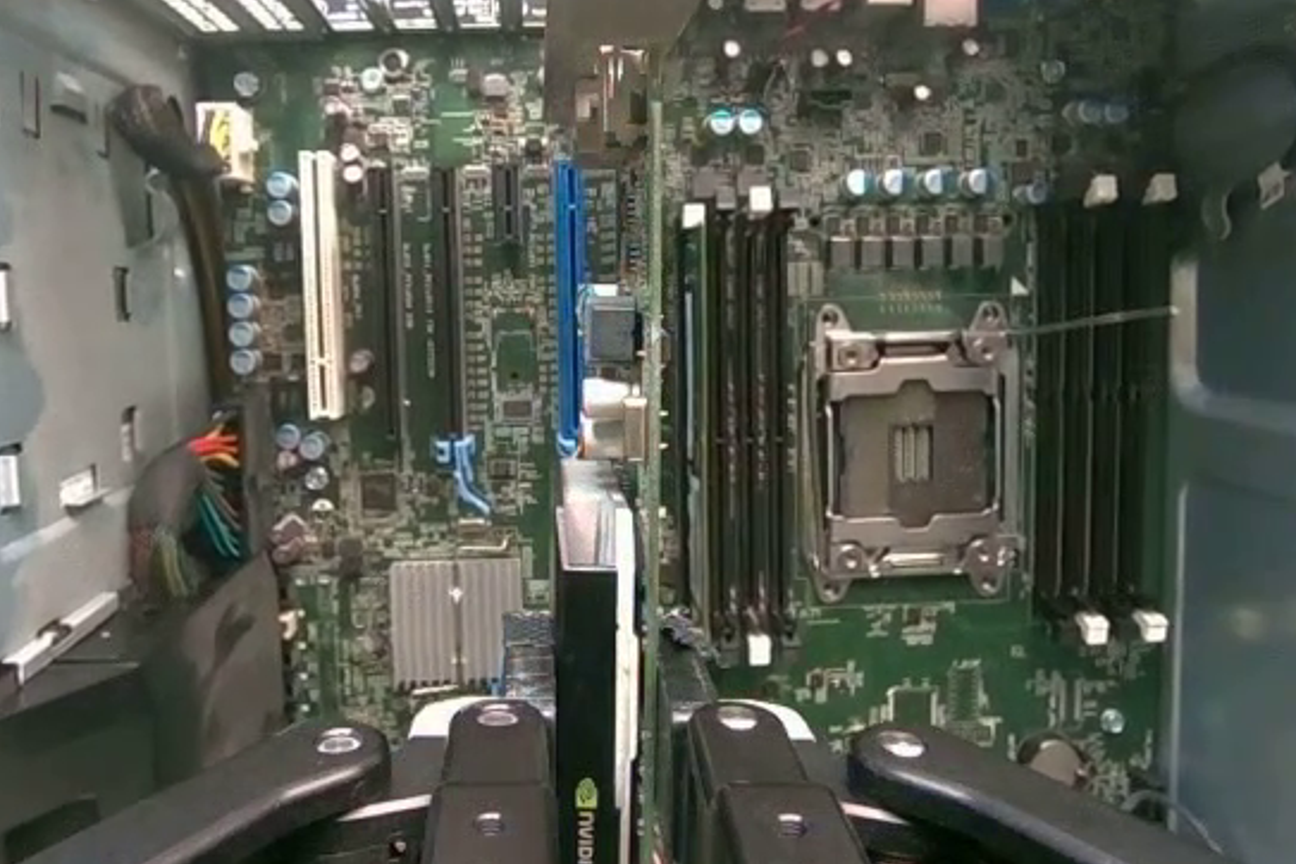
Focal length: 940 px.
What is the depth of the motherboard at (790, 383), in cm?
32.1
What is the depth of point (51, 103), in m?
0.218
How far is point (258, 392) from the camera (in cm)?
31.1
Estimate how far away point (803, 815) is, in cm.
8.4
